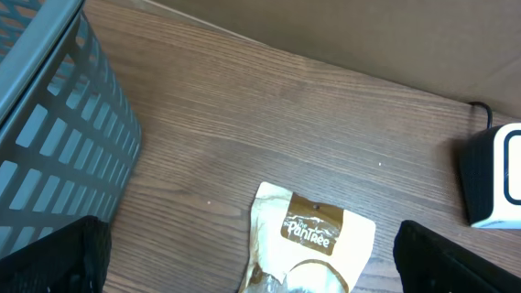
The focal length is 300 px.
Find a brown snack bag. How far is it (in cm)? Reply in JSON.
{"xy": [312, 238], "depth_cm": 35.7}
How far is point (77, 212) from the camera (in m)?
0.258
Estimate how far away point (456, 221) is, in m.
0.388
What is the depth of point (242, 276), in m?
0.362
